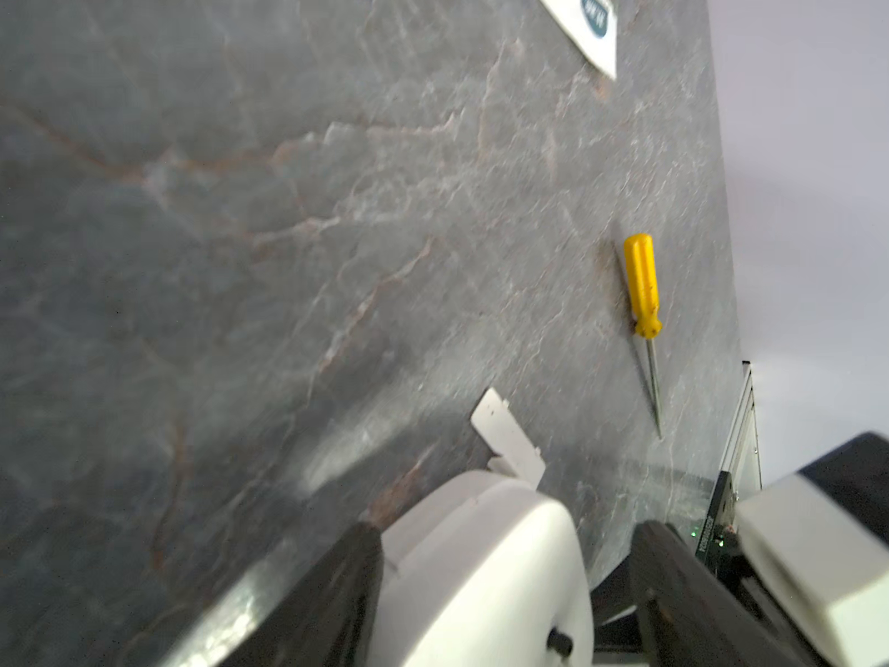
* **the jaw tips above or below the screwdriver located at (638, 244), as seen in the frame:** below
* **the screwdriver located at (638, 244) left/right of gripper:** right
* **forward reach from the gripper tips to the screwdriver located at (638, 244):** 0.168 m
